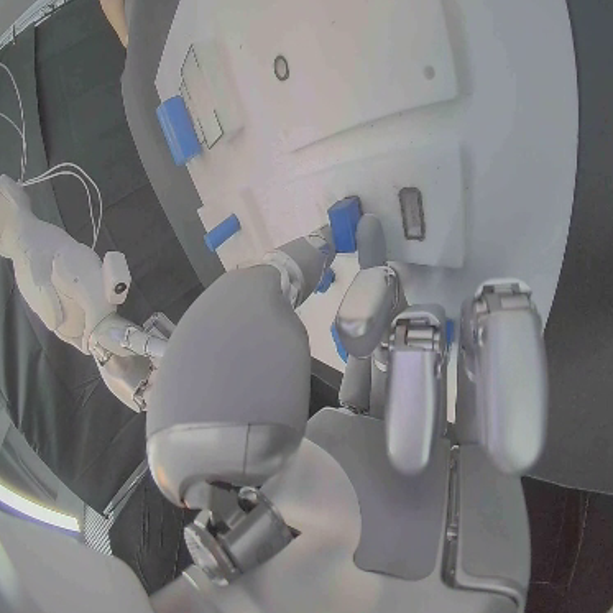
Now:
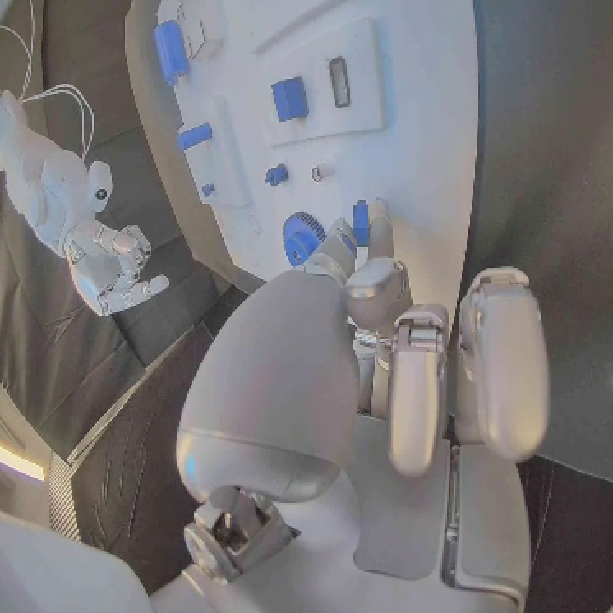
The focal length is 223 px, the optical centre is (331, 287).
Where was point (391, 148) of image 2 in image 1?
[466, 280]
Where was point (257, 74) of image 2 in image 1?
[295, 176]
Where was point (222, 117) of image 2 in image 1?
[252, 211]
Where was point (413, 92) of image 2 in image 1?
[498, 233]
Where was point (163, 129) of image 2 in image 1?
[178, 200]
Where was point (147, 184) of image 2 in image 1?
[163, 240]
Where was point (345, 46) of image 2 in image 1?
[423, 177]
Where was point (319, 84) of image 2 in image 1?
[384, 210]
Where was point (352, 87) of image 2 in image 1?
[428, 222]
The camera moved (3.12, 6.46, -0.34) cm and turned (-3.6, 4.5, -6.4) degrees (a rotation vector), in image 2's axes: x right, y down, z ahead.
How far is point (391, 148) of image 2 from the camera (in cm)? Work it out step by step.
Match in image 1: (466, 280)
Lens distortion: too large to triangulate
Depth ~ 12.2 cm
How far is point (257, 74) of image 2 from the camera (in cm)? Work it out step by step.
Match in image 1: (295, 176)
Lens distortion: too large to triangulate
Depth ~ 14.6 cm
